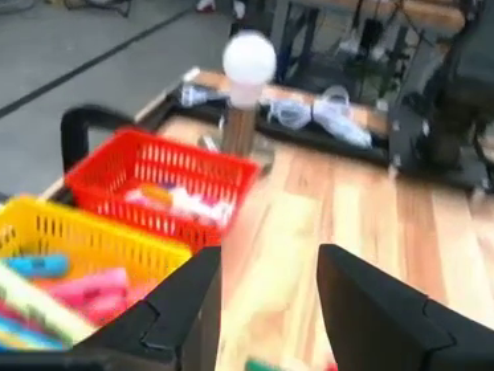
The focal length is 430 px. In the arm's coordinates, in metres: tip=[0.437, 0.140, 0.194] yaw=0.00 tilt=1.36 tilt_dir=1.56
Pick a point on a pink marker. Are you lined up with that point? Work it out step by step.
Pink marker: at (74, 292)
Going straight down, the gripper lands: below the picture
Offset right in the picture ≈ -0.112 m
Offset up in the picture ≈ 0.136 m
Picture right, in the arm's axes = (cos(yaw), sin(yaw)) = (cos(0.00), sin(0.00)) = (1.000, 0.000)
Picture up, in the arm's axes = (-sin(yaw), cos(yaw)) = (0.000, 1.000)
Move = offset right × picture right + offset up × picture up = -0.112 × (1.000, 0.000) + 0.136 × (0.000, 1.000) = (-0.112, 0.136) m
New position = tip + move = (0.437, 0.140) + (-0.112, 0.136) = (0.325, 0.276) m
Distance to move = √((-0.112)² + 0.136²) = 0.176 m
Lined up (within 0.02 m)? 0.176 ≥ 0.02, so no
